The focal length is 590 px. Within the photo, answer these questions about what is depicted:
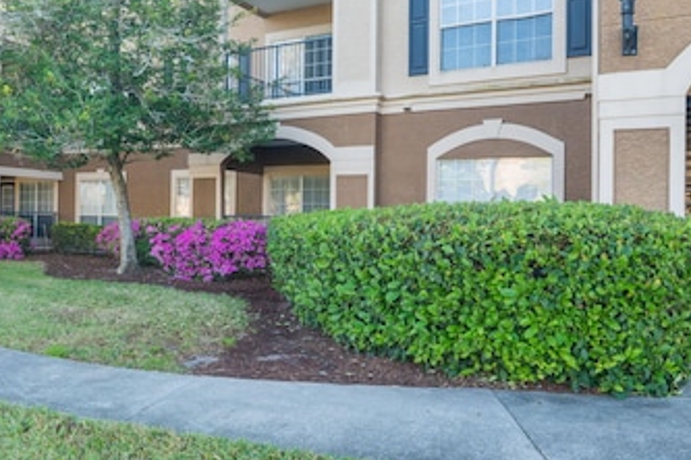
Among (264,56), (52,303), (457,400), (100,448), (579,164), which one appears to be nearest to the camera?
(100,448)

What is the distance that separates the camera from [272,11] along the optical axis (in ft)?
46.0

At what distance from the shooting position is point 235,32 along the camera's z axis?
549 inches

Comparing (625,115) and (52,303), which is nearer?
(625,115)

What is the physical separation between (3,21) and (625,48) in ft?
30.1

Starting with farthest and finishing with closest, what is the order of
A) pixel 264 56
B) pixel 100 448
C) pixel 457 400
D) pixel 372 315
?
1. pixel 264 56
2. pixel 372 315
3. pixel 457 400
4. pixel 100 448

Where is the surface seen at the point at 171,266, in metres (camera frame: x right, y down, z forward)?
(-3.35, 0.64, 11.25)

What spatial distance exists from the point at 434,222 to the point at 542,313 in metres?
1.11

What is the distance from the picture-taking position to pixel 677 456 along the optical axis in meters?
3.73

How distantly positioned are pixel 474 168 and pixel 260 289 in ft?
14.4

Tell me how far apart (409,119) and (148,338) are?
664 cm

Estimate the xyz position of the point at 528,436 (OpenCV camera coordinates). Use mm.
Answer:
(1144, 1270, 3986)

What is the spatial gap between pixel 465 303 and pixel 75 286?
7.03 meters

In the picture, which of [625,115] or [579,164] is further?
[579,164]

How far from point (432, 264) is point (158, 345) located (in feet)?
9.89

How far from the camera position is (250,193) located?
15.3 meters

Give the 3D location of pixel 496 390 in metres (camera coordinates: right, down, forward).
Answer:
(1.18, 1.22, 4.89)

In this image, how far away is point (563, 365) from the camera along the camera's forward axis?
16.0 ft

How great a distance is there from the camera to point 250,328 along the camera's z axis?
7.13 metres

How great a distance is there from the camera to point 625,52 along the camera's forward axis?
6188 mm

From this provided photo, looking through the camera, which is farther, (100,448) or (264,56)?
(264,56)

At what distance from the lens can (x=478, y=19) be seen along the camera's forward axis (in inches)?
406

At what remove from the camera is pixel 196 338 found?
652 centimetres
